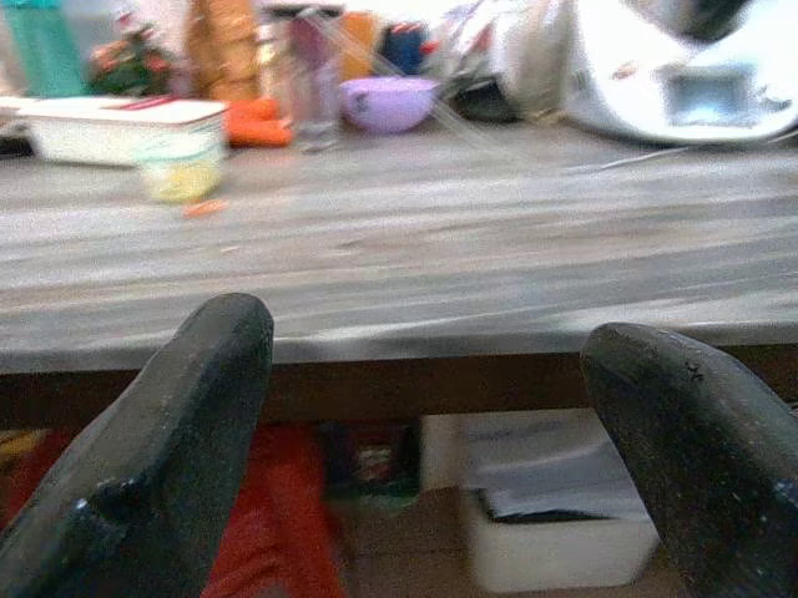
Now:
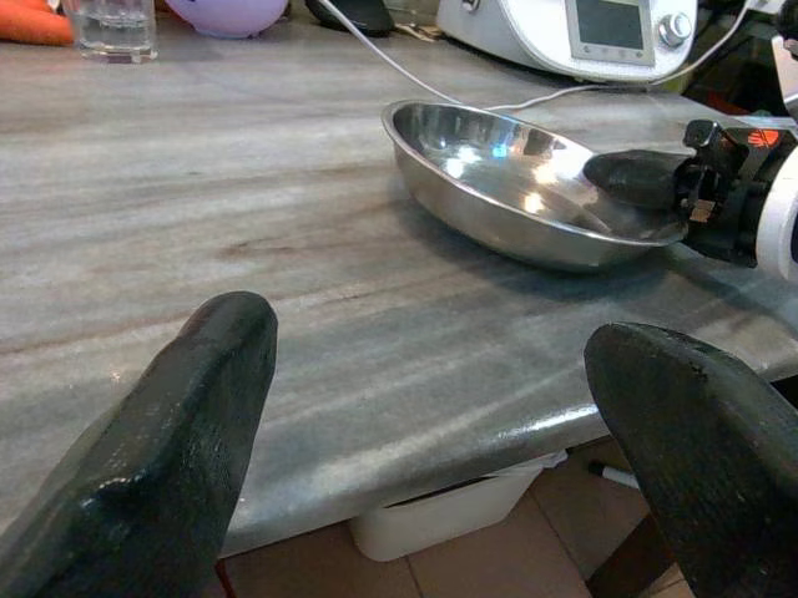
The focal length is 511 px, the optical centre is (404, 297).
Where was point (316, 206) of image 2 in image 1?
[401, 225]
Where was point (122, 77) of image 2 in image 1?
[316, 161]
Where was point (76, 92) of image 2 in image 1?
[287, 171]
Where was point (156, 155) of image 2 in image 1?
[321, 200]
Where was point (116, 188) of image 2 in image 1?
[296, 215]
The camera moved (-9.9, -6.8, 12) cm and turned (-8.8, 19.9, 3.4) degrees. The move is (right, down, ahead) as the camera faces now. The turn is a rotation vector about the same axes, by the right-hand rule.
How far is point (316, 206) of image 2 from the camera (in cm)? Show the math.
In image 1: (401, 225)
Lens distortion: small
Without the rotation = (401, 225) rotated by (8.8, -19.9, -3.4) degrees = (204, 140)
Disparity in x = 204 − 316 = -112 px
Pixels from centre = 204 − 404 = -200 px
Depth = (focal length × move right − pixels from centre × move ahead) ÷ disparity = (511 × (-9.9) − (-200) × 12) ÷ (-112) = (-5058.9 − (-2400)) ÷ (-112) = -2658.9 ÷ (-112) = 23.7 cm
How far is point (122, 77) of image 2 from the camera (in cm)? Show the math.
In image 1: (316, 161)
Lens distortion: small
Without the rotation = (316, 161) rotated by (8.8, -19.9, -3.4) degrees = (87, 58)
Disparity in x = 87 − 122 = -35 px
Pixels from centre = 87 − 404 = -317 px
Depth = (focal length × move right − pixels from centre × move ahead) ÷ disparity = (511 × (-9.9) − (-317) × 12) ÷ (-35) = (-5058.9 − (-3804)) ÷ (-35) = -1254.9 ÷ (-35) = 35.9 cm
